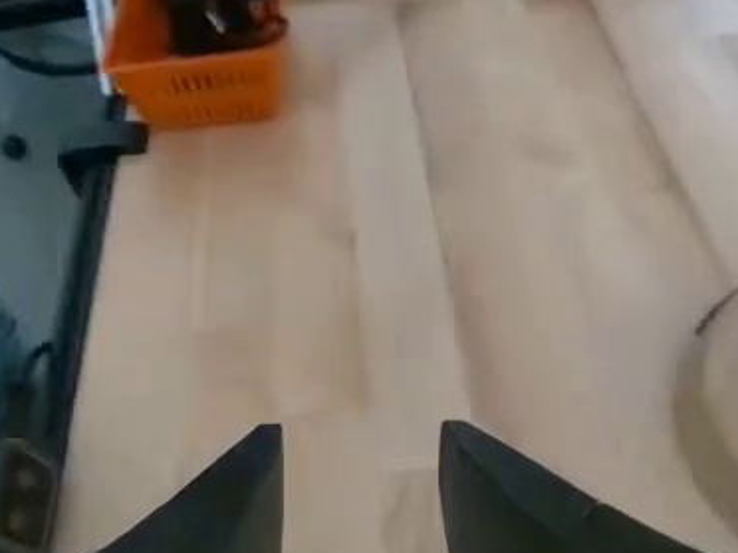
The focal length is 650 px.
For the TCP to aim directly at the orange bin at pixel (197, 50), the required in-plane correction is 80 mm to the left and 84 mm up.
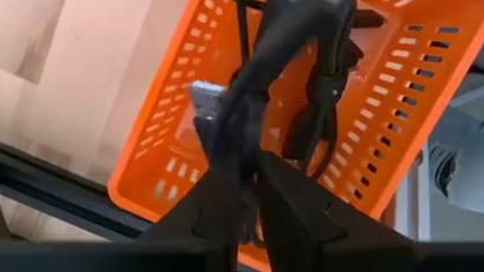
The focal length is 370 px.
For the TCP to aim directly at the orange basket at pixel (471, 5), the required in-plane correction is 101 mm to the right and 42 mm up.
